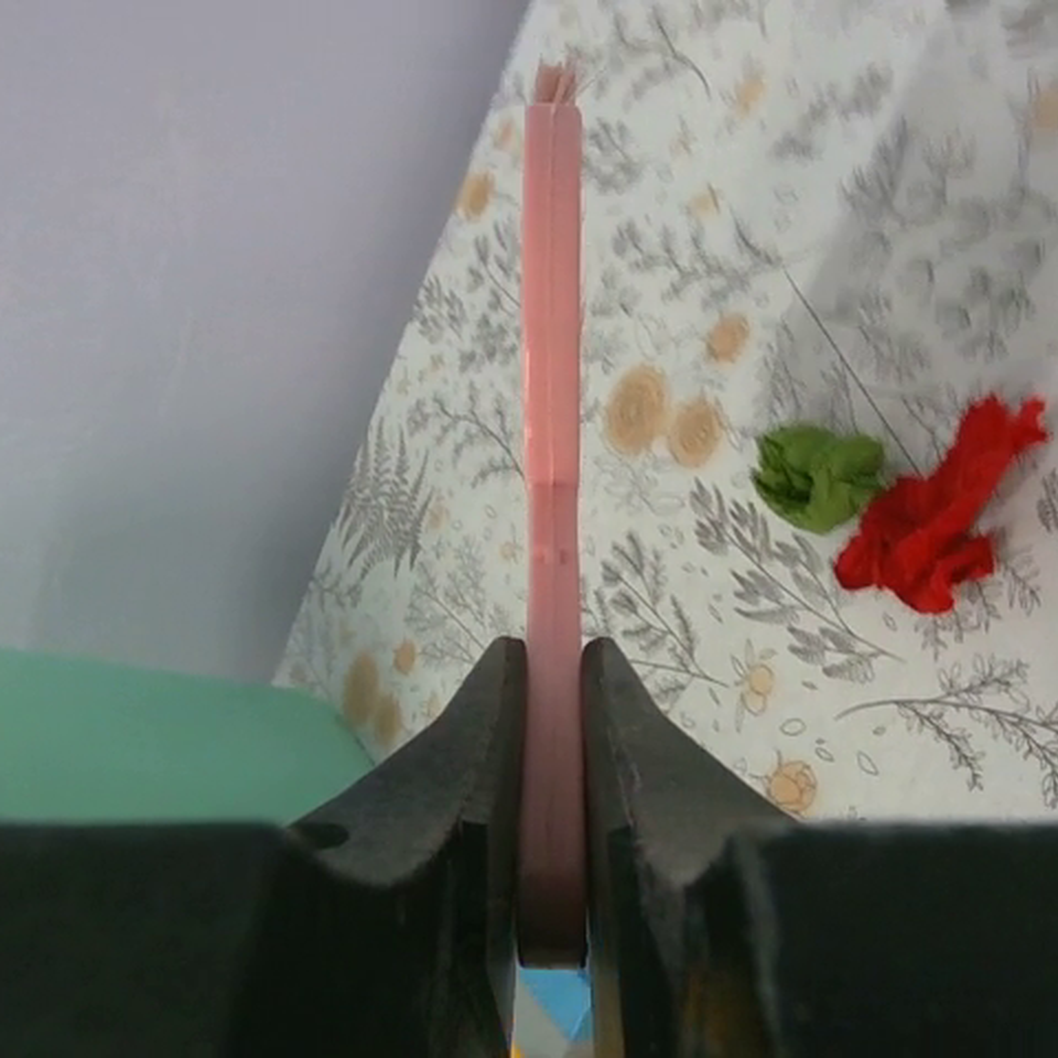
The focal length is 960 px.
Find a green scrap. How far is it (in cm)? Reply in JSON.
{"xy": [818, 474], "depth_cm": 30.2}
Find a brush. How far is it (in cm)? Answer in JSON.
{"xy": [554, 441], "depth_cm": 14.9}
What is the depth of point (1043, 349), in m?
0.27
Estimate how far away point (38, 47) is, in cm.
49.4
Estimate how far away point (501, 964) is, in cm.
10.0
